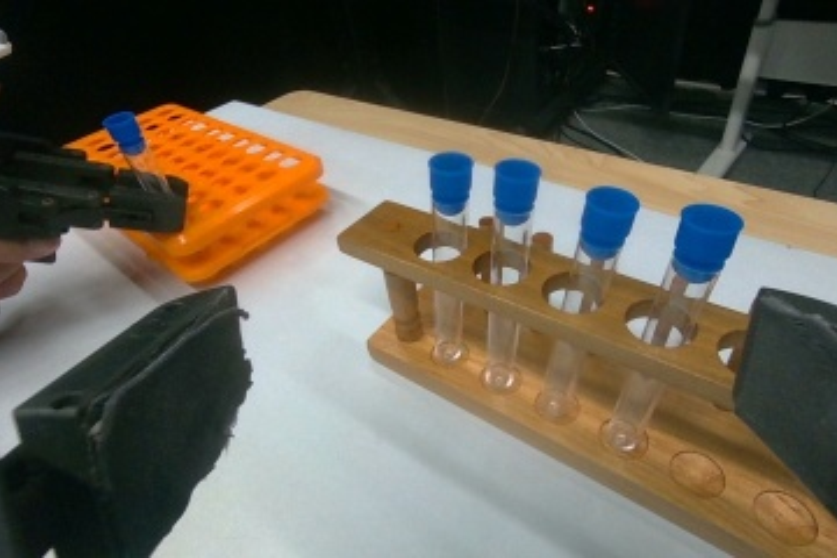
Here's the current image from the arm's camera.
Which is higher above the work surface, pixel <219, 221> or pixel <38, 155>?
pixel <38, 155>
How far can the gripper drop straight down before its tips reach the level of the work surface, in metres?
0.134
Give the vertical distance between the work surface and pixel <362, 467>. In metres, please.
0.000
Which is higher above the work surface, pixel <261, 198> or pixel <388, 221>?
pixel <388, 221>
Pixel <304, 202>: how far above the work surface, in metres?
0.020
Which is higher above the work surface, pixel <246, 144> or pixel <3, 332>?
pixel <246, 144>
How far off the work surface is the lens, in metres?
0.213
